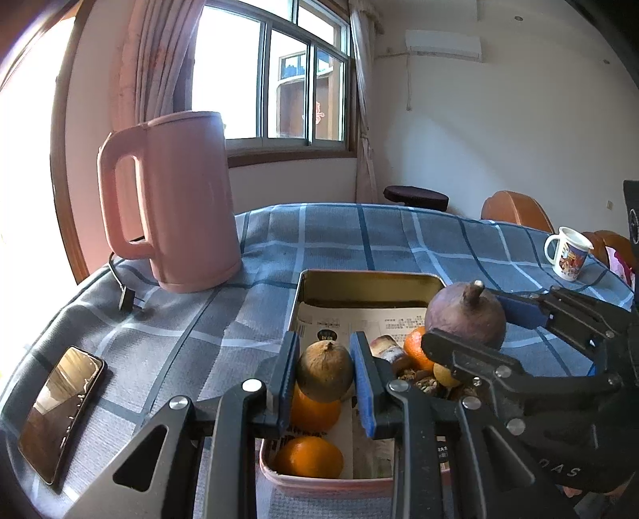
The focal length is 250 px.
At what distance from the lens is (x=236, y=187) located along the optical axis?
1168 millimetres

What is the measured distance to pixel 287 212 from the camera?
417 mm

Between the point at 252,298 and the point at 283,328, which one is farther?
the point at 252,298

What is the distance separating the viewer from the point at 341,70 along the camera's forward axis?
1.716 m

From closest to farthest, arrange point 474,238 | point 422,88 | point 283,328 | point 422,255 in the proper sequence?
point 283,328 → point 422,255 → point 474,238 → point 422,88

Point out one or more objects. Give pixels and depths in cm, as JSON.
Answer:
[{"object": "open metal tin", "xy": [372, 282], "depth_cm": 25.3}, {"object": "small brown round fruit", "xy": [326, 369], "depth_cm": 9.5}]

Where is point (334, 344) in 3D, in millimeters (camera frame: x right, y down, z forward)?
(6, 31, 105)

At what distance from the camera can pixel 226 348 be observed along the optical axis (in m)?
0.205

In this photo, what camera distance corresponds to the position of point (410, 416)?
2.42 inches

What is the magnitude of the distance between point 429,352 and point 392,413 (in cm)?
5.4

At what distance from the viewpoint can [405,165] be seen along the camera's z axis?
91.03 inches

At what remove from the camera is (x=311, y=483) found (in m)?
0.079

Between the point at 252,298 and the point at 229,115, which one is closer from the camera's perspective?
the point at 252,298

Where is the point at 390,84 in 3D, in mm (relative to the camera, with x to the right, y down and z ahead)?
(726, -2018, 1939)

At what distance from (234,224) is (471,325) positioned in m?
0.318

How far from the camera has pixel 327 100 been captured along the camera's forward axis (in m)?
1.811

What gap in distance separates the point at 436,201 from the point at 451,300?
2.107 m

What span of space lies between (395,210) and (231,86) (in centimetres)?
123.2
